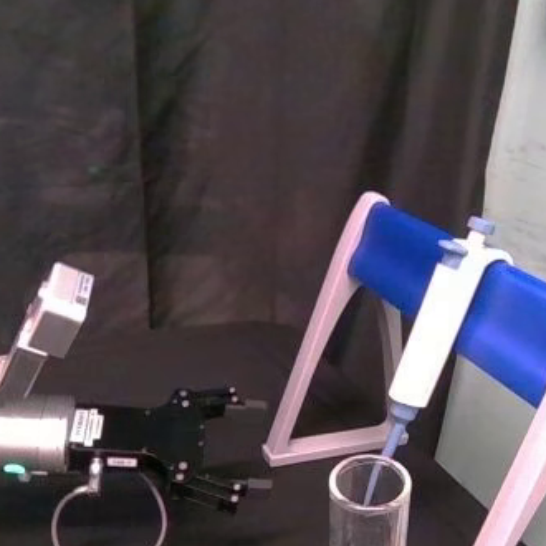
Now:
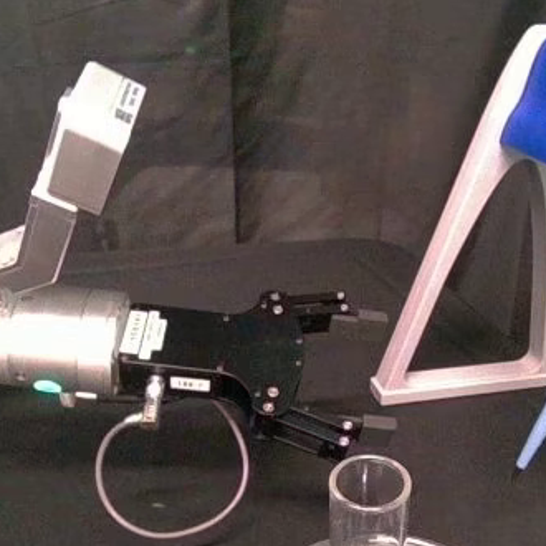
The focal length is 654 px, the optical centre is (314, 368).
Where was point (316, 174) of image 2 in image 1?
[218, 269]
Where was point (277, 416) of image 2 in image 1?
[186, 482]
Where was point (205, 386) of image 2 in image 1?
[133, 463]
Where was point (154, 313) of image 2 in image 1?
[94, 410]
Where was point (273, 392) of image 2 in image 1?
[183, 466]
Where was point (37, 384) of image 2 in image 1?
[6, 467]
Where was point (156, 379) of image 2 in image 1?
[97, 460]
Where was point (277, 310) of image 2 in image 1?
[184, 403]
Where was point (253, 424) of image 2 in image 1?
[169, 489]
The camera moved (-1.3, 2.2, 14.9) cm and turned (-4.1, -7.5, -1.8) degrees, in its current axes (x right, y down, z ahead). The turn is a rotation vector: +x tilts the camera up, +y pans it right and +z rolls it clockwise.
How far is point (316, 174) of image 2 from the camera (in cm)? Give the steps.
In image 1: (218, 269)
Lens distortion: small
Corrected for the turn = (218, 269) rotated by (4.1, 7.5, 1.8) degrees = (307, 220)
Parallax in y = 220 − 174 = 46 px
Pixels from centre = 220 − 368 = -148 px
Depth = (focal length × move down − pixels from centre × move ahead) / parallax = (654 × 2.2 − (-148) × 14.9) / 46 = (1438.8 − (-2205.2)) / 46 = 3644 / 46 = 79.2 cm
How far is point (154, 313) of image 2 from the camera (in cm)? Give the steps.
In image 1: (94, 410)
Lens distortion: small
Corrected for the turn = (94, 410) rotated by (4.1, 7.5, 1.8) degrees = (186, 357)
Parallax in y = 357 − 313 = 44 px
Pixels from centre = 357 − 368 = -11 px
Depth = (focal length × move down − pixels from centre × move ahead) / parallax = (654 × 2.2 − (-11) × 14.9) / 44 = (1438.8 − (-163.9)) / 44 = 1602.7 / 44 = 36.4 cm
